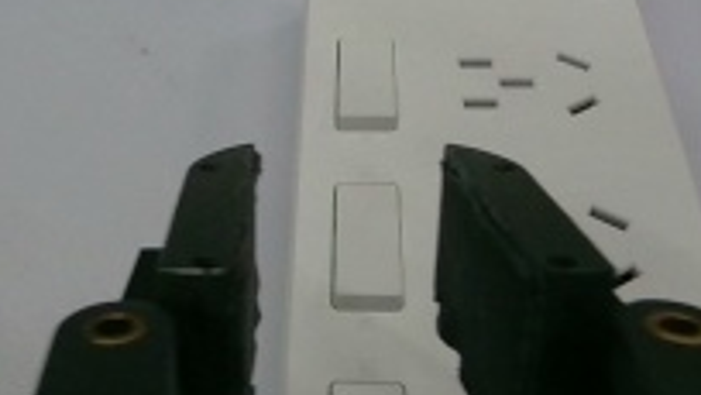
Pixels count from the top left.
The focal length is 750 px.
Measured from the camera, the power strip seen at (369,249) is 15.3 centimeters away.
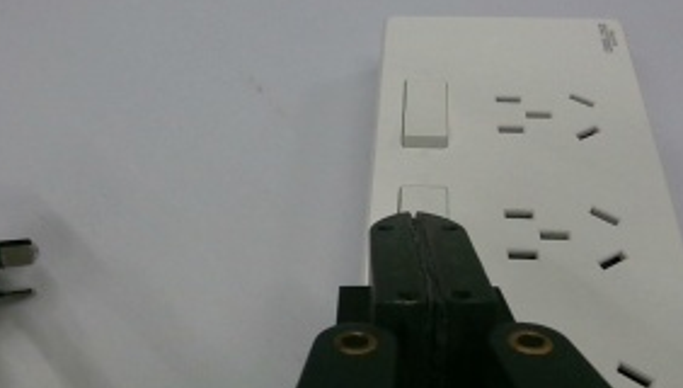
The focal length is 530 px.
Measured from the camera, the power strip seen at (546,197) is 14.5 centimeters away.
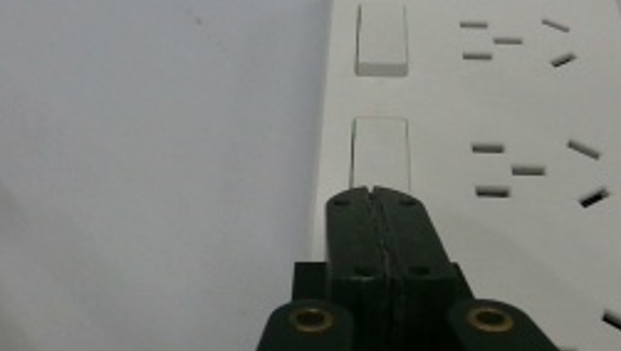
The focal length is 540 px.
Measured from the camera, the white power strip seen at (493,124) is 13.5 centimeters away.
